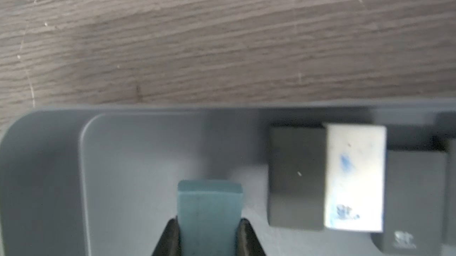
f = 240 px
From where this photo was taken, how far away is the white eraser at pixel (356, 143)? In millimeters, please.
106
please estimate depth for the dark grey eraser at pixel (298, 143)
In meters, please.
0.110
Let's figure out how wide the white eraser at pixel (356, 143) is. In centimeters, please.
2.5
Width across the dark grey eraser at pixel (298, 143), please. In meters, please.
0.025
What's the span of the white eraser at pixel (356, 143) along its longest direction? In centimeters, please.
4.6
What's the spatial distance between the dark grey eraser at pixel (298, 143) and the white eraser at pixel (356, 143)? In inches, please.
1.0
